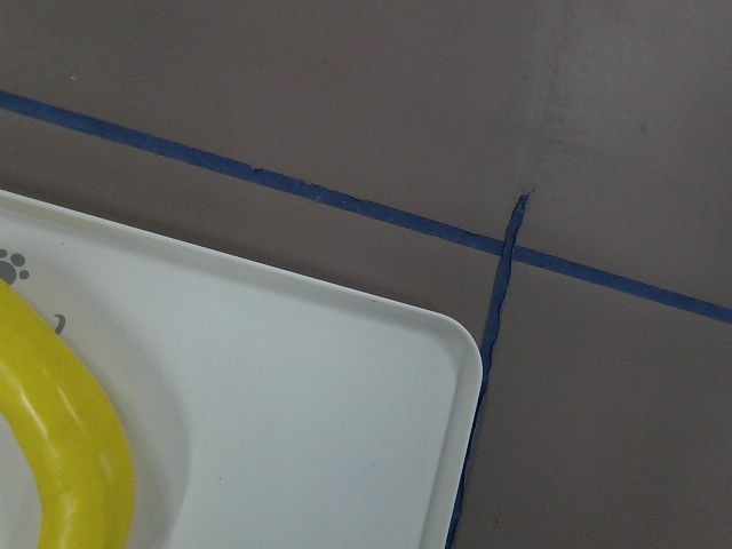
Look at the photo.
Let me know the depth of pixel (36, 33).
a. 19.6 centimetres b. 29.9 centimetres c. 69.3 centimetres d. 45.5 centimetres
b
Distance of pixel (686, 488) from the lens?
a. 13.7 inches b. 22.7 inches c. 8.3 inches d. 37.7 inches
a
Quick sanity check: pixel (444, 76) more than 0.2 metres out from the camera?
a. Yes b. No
a
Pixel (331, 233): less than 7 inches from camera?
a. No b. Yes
a
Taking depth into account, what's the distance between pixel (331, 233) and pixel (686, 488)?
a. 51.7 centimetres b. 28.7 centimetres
b
